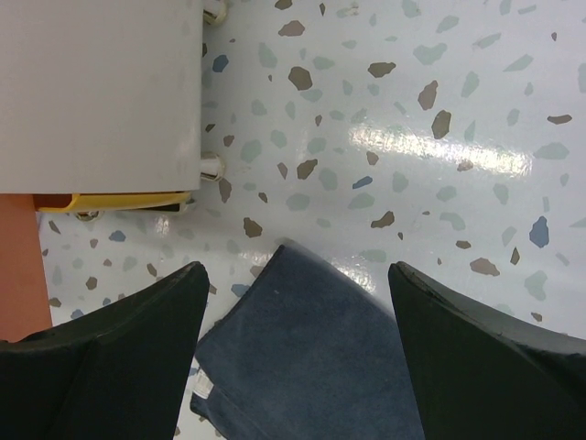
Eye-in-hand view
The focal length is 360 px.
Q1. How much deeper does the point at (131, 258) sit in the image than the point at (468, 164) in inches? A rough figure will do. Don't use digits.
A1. Three inches.

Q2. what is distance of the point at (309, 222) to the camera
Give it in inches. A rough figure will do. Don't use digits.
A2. Twelve inches.

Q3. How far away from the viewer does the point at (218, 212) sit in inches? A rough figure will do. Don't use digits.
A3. Twelve inches.

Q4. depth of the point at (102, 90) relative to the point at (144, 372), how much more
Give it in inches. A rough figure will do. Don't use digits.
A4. Two inches.

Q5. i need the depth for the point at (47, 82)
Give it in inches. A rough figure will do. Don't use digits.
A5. Five inches.

